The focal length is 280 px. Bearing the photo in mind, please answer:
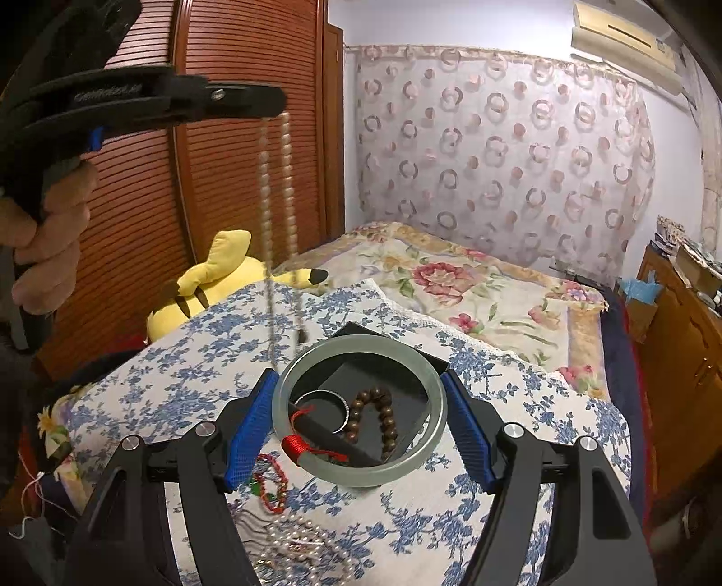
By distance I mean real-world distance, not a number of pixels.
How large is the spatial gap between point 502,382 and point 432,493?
173 millimetres

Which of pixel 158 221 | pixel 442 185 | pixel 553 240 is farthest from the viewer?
pixel 442 185

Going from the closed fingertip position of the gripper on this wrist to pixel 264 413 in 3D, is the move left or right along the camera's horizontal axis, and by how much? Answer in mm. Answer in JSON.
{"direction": "left", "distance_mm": 37}

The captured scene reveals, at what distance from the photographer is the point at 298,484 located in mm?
213

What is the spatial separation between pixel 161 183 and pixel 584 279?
7.858 feet

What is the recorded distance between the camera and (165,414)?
262 millimetres

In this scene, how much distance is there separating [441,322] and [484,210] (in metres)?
1.34

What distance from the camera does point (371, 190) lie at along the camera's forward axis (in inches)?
86.22

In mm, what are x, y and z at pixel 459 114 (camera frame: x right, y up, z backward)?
(694, 1319, -1508)

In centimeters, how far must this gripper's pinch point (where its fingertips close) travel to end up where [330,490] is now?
15.7

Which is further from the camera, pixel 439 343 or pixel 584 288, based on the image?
pixel 584 288

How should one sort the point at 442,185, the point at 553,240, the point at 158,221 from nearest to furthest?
the point at 158,221 → the point at 553,240 → the point at 442,185

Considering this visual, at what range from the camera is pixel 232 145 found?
2.614 ft

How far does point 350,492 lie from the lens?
0.21 m

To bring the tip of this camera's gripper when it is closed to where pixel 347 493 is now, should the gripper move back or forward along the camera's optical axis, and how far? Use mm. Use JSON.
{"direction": "forward", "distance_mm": 79}

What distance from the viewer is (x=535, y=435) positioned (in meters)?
0.24

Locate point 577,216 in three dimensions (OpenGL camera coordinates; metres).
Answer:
(1.478, 0.597, -1.383)

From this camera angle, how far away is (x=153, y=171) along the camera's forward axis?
61.3 centimetres

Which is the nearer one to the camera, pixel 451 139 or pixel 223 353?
pixel 223 353

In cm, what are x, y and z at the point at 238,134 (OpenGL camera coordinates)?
(-43.5, 61.2, -79.4)

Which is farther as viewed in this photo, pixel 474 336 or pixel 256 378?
pixel 474 336

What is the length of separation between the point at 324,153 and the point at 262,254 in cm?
57.7

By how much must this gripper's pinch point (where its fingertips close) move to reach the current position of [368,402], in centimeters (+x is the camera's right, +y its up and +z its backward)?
(0.9, -7.2, -16.5)

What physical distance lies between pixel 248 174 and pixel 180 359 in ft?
2.69

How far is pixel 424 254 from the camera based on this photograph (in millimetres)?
1294

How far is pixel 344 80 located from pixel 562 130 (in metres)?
1.70

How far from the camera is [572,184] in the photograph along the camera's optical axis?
131.3 centimetres
